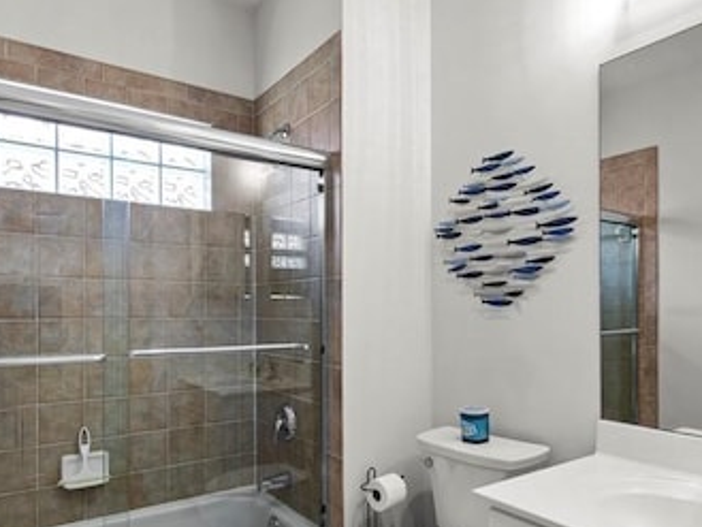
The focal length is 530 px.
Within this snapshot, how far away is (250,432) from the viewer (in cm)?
217

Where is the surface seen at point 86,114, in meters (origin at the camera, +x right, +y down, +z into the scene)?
(-0.79, -0.44, 1.68)

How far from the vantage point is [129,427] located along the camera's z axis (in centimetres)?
199

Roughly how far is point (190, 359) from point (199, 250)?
434 mm

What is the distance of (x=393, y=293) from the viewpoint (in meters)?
2.10

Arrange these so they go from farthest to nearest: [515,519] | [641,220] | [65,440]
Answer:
[65,440] > [641,220] > [515,519]

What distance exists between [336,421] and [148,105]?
5.43ft

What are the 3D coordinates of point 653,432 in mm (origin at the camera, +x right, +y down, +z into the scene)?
(816, 458, 1370)

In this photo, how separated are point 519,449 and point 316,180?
1.23 metres

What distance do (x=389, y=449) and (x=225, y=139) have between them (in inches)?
51.2

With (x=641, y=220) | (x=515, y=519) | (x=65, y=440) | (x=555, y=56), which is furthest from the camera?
(x=65, y=440)

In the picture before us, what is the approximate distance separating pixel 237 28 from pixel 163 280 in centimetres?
144

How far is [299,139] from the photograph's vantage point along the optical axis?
2340 mm

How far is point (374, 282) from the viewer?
2.06 metres

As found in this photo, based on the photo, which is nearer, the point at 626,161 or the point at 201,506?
the point at 626,161

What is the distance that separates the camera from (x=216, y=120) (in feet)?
8.81

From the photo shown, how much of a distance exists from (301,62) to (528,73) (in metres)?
0.98

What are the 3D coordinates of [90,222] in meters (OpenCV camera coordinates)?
(-0.95, -0.14, 2.01)

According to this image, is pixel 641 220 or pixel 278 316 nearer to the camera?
pixel 641 220

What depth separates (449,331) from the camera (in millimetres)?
2080

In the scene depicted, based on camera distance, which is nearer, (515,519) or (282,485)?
(515,519)

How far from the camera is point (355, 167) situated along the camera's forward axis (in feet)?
6.73

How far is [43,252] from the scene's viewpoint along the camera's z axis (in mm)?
2082
